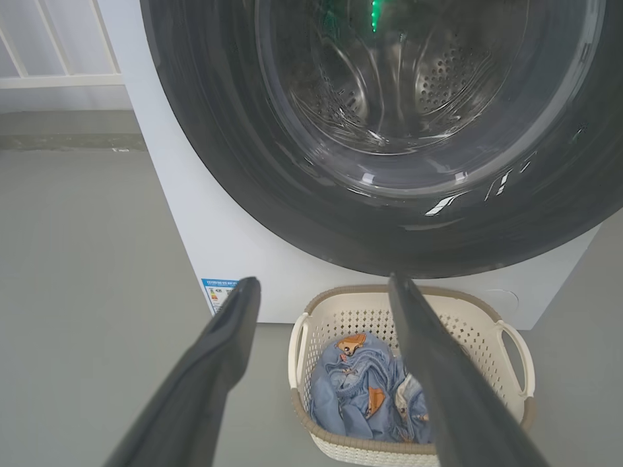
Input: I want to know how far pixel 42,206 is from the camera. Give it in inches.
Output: 36.1 in
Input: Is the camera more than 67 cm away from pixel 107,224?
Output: yes
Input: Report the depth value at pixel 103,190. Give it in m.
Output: 0.966 m
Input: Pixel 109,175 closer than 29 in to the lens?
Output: no
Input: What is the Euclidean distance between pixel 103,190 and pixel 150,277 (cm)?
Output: 40.9 cm
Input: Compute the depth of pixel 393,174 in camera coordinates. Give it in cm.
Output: 40.2 cm
